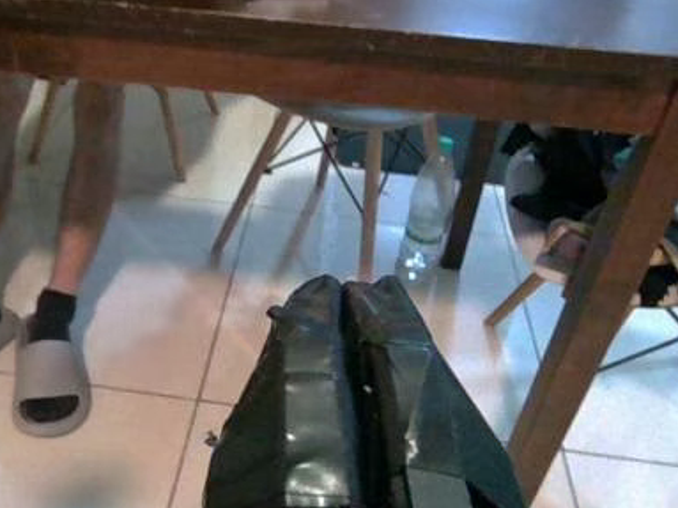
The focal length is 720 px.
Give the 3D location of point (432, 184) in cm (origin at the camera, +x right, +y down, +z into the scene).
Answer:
(17.7, -13.2, 139.0)

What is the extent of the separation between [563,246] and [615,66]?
12.61 inches

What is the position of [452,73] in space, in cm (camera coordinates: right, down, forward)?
(9.0, -14.3, 57.7)

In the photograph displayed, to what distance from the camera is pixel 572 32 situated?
58.2 cm

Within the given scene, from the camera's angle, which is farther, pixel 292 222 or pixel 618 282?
pixel 292 222

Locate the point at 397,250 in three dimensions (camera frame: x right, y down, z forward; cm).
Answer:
(12.1, -0.8, 153.2)

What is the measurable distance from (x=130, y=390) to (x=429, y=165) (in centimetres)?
67.7

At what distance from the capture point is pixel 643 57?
22.16 inches

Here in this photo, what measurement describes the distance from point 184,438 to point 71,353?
0.711 feet

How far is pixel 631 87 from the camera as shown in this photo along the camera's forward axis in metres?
0.59

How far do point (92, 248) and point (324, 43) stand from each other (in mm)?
725

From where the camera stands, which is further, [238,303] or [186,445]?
[238,303]

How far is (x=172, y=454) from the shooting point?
3.462 feet

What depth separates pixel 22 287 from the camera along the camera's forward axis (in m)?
1.27

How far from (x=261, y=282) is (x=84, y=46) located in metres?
0.85

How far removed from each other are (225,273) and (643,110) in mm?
929

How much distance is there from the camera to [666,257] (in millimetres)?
817

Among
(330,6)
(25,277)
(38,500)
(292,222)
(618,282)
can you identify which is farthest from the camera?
(292,222)

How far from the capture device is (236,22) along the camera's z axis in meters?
0.55

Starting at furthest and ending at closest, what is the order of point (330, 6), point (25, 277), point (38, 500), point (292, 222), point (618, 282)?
point (292, 222) → point (25, 277) → point (38, 500) → point (618, 282) → point (330, 6)

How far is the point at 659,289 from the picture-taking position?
32.38 inches

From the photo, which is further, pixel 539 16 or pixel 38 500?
pixel 38 500

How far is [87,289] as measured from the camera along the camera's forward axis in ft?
4.25
